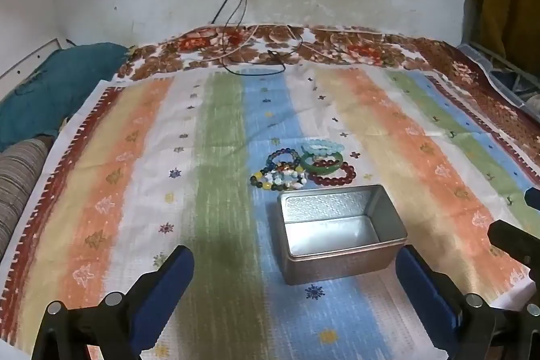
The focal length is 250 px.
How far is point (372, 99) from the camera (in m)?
0.637
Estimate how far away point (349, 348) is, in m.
0.214
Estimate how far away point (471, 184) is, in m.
0.426
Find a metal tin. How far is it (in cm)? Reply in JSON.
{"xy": [334, 232], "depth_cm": 33.5}
